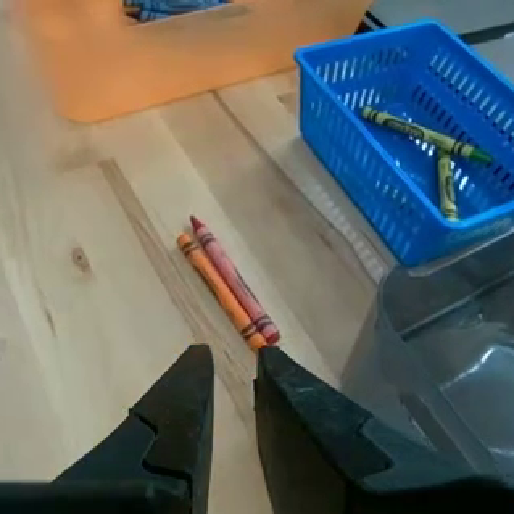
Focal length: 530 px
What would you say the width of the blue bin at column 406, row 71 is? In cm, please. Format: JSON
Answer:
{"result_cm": 11.7}
